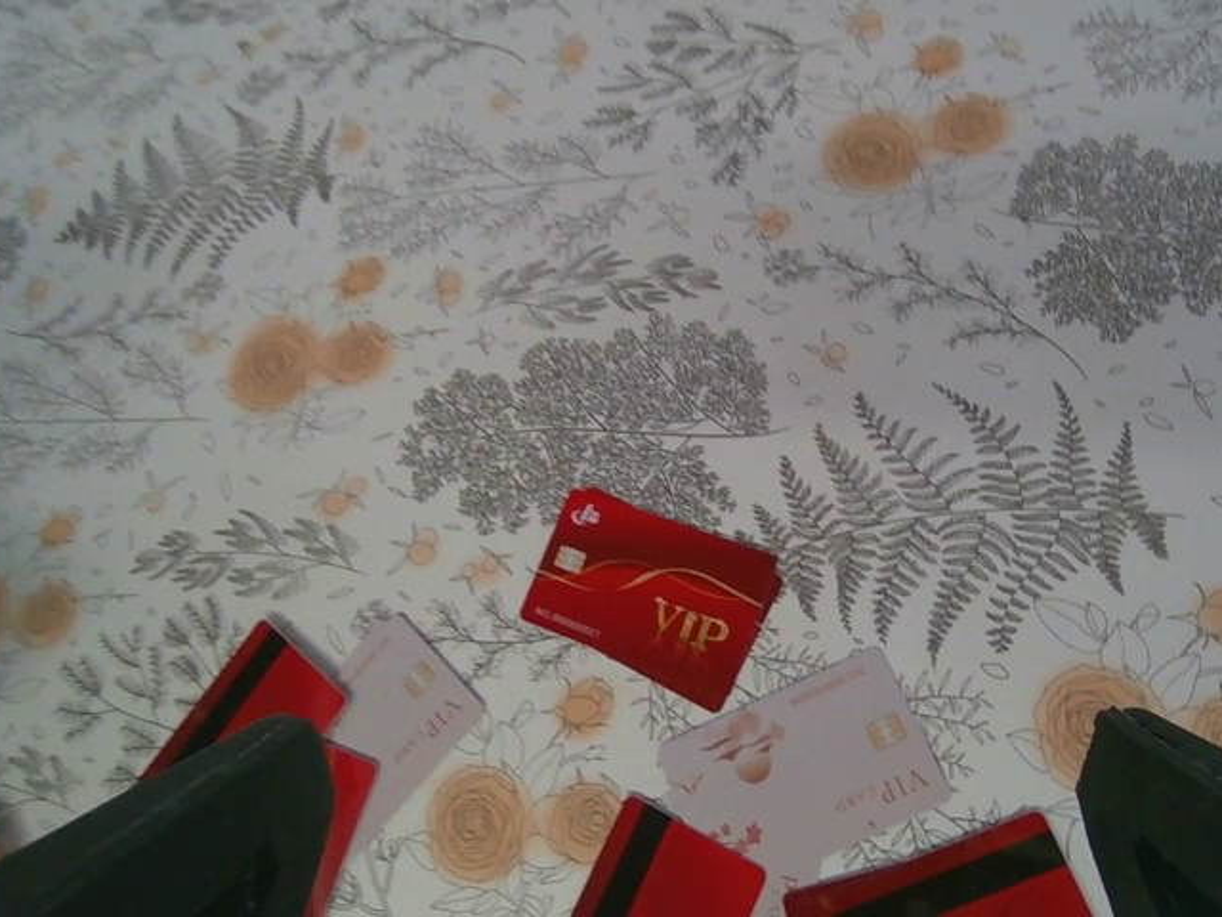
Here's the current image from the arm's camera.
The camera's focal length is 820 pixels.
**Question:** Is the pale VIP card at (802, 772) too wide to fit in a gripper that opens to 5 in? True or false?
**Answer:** false

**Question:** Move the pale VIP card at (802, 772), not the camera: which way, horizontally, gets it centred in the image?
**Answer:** left

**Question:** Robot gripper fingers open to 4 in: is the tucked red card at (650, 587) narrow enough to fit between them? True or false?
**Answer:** true

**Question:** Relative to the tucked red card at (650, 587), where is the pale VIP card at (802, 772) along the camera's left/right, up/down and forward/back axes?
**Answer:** 2.1 in to the right; 2.3 in down; 1.1 in back

